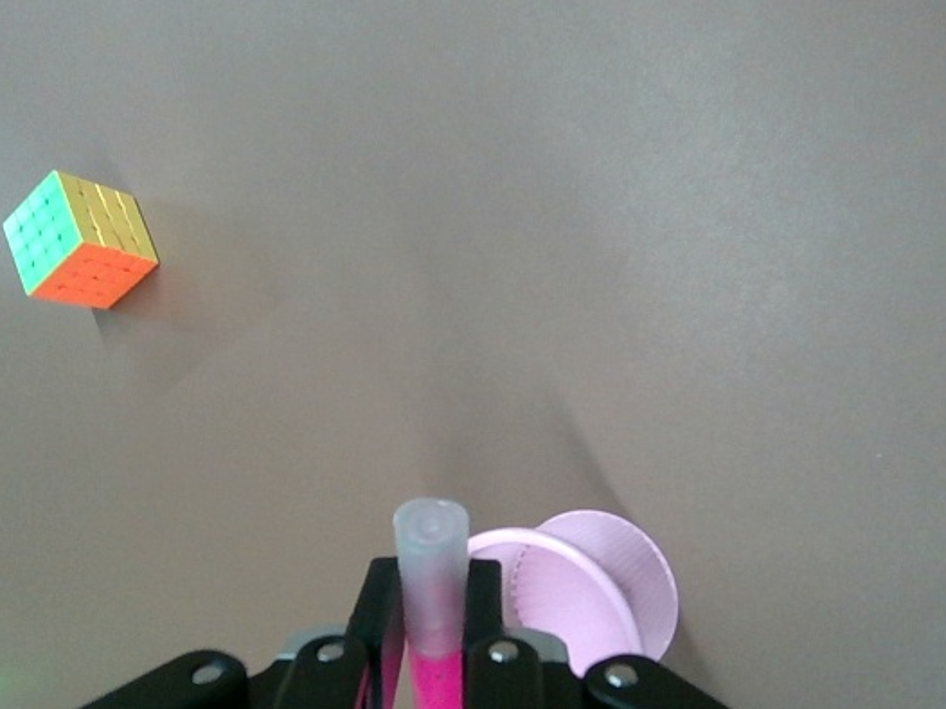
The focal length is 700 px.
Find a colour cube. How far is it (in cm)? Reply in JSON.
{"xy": [80, 240], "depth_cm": 42.3}
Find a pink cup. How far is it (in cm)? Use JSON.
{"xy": [601, 578], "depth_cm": 24.1}
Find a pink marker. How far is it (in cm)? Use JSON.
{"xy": [430, 558], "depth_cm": 14.7}
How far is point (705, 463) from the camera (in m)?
0.320
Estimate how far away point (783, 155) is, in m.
0.316
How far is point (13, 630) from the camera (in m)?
0.512
